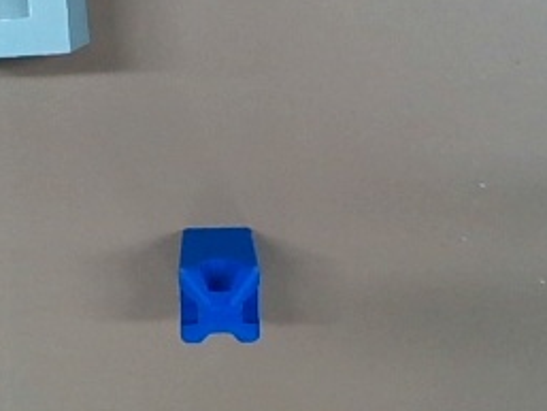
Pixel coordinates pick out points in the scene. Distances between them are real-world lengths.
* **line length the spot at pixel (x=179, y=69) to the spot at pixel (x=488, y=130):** 20 cm
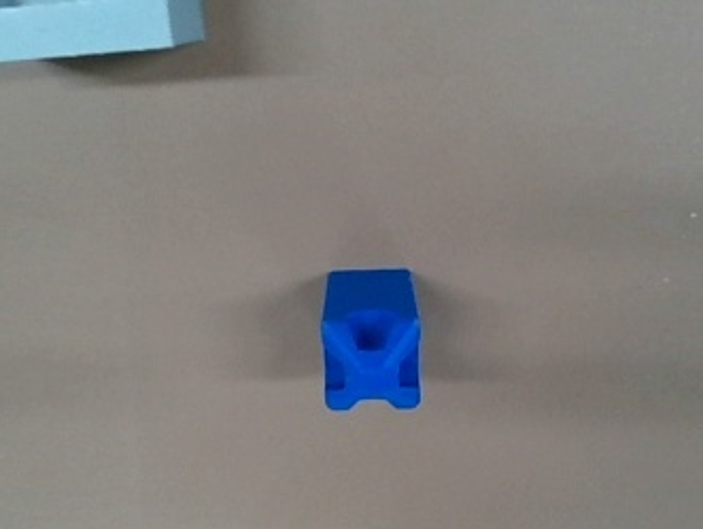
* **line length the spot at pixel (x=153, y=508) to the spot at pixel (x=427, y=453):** 17 cm
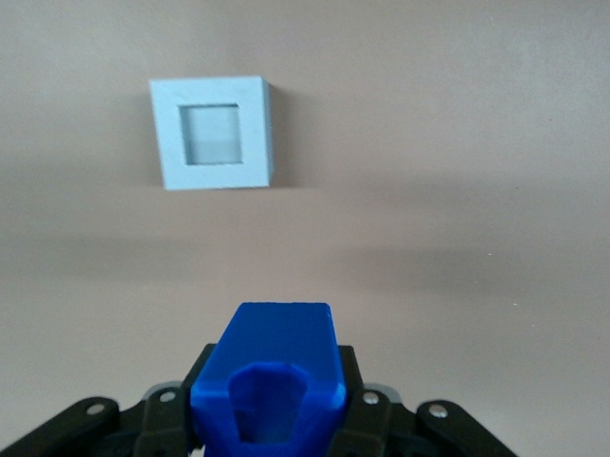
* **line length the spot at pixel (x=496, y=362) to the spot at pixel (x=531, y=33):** 39 cm
